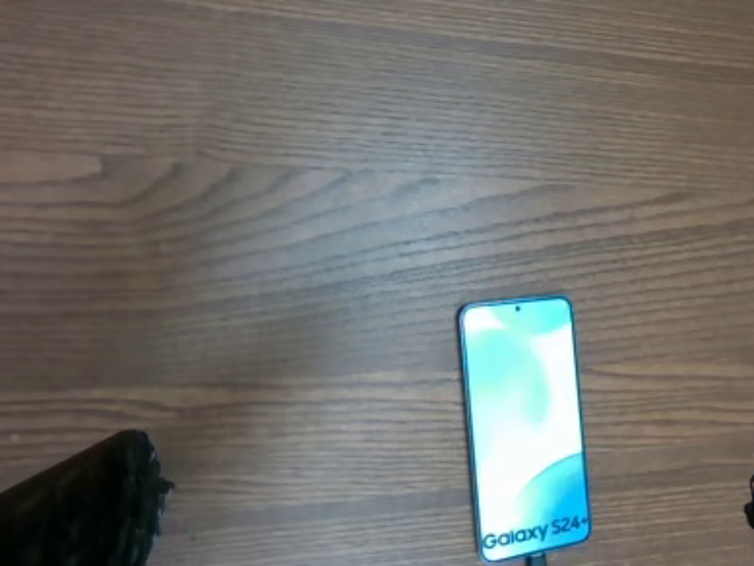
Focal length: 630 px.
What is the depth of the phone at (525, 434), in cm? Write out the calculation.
Real span ≈ 15.8 cm
Edges: (514, 301), (536, 554)
Span in the image = √((536 - 514)² + (554 - 301)²) = 254 px
Depth = focal length · real span / span in the image = 630 · 15.8 / 254 = 39.2 cm
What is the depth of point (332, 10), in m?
0.380
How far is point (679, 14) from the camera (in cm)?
45.9
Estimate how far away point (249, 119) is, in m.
0.361
